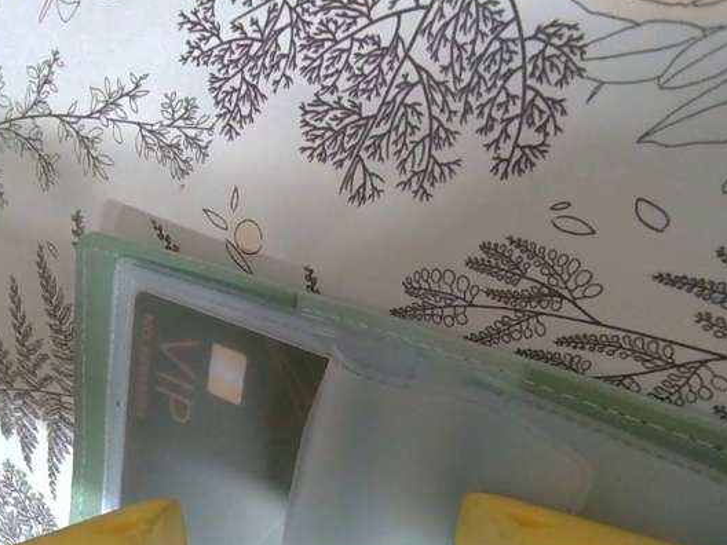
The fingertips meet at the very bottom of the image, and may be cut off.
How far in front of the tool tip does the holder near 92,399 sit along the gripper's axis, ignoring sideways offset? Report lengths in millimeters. ~42 mm
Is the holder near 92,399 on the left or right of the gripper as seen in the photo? left
